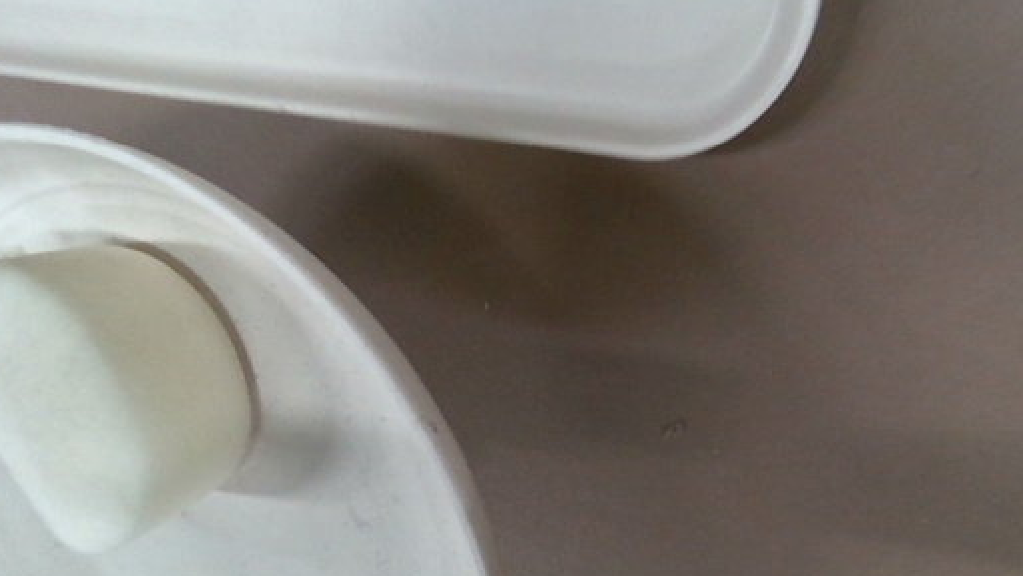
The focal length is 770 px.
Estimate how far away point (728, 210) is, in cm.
18.9
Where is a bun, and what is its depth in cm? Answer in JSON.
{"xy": [100, 395], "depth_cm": 16.0}
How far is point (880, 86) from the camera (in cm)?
16.5
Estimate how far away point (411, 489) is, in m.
0.175
